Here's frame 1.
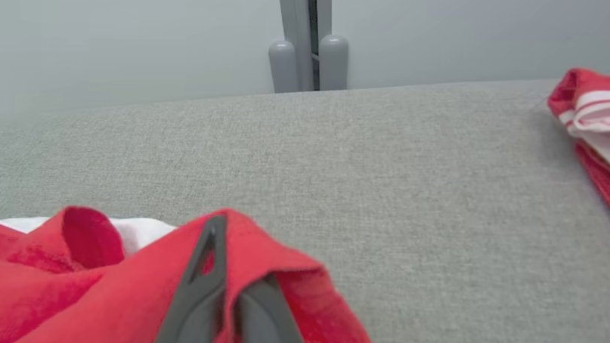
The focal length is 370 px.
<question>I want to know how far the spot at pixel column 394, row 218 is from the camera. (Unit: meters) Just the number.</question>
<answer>0.207</answer>
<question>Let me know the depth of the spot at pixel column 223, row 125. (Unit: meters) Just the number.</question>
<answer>0.276</answer>
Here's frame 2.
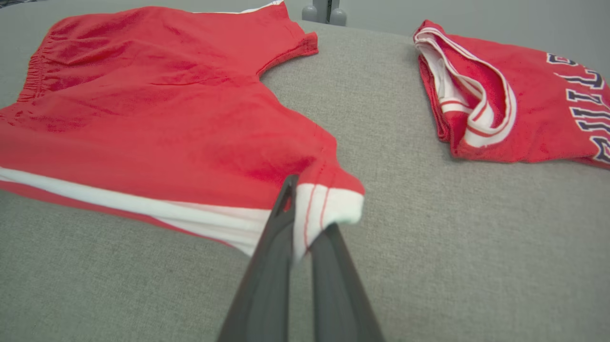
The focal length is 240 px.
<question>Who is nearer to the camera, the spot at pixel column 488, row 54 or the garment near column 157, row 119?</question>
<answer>garment near column 157, row 119</answer>
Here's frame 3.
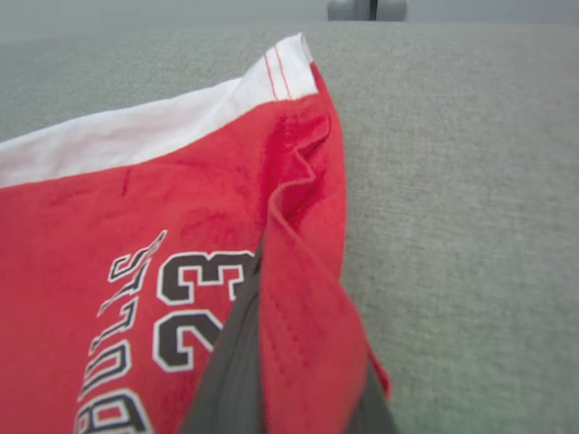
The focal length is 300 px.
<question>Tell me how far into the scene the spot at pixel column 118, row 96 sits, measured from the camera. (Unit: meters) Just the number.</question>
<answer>0.175</answer>
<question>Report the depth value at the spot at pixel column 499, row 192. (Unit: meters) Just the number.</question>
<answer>0.107</answer>
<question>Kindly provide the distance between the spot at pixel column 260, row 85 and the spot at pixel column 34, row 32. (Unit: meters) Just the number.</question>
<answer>0.793</answer>
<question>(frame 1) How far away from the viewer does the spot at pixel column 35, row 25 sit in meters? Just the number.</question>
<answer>0.530</answer>
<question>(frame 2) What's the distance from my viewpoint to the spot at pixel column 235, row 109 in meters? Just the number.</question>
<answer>0.208</answer>
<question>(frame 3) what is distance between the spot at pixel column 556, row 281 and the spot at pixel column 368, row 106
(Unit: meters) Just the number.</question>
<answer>0.099</answer>
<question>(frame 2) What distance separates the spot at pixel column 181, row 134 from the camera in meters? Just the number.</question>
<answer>0.201</answer>
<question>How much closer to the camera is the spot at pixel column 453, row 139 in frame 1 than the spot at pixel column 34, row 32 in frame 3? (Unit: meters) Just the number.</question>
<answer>0.358</answer>
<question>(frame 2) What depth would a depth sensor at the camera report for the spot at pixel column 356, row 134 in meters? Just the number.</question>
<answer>0.219</answer>
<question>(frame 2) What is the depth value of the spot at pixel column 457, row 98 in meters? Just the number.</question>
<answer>0.216</answer>
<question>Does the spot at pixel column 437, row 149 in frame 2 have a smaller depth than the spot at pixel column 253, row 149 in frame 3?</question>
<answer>no</answer>
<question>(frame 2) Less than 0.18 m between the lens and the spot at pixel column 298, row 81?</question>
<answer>no</answer>
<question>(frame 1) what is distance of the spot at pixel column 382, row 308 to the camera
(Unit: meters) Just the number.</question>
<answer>0.174</answer>
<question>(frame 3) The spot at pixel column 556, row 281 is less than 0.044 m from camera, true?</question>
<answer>no</answer>
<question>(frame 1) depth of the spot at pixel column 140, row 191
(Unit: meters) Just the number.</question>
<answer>0.232</answer>
